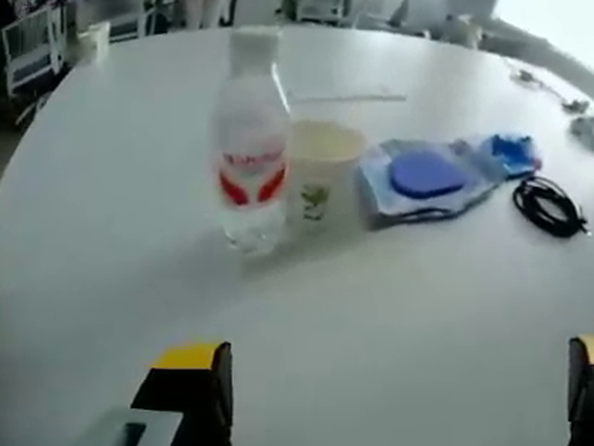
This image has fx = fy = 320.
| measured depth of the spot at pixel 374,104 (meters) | 0.516 |
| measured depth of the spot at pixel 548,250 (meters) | 0.290 |
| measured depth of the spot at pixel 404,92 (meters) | 0.579 |
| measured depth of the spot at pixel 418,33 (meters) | 1.765 |
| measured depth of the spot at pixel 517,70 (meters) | 1.063 |
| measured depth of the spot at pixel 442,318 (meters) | 0.235 |
